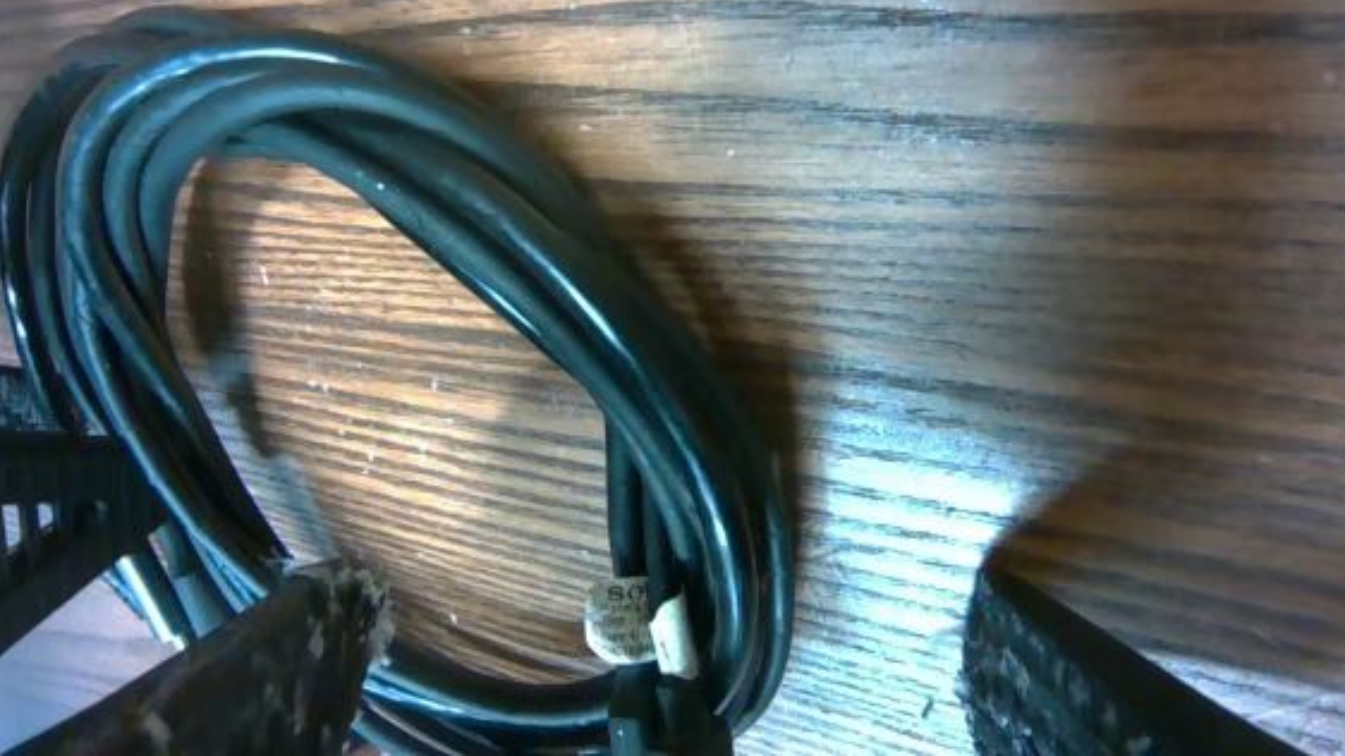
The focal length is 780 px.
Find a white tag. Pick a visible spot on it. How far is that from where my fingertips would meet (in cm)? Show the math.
Where the fingertips would meet: at (678, 606), depth ~ 9.5 cm
White tag: at (621, 644), depth ~ 10.3 cm
Forward = object depth - fingertip depth = 10.3 - 9.5 = 0.8 cm
Right of the fingertips ~ -0.8 cm
Down from the fingertips ~ 0.8 cm
Distance = sqrt(forward**2 + right**2 + down**2) = sqrt(0.8**2 + (-0.8)**2 + 0.8**2) = 1.4 cm
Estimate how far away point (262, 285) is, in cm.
12.9
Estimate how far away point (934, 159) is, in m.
0.079
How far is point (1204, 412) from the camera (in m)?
0.078
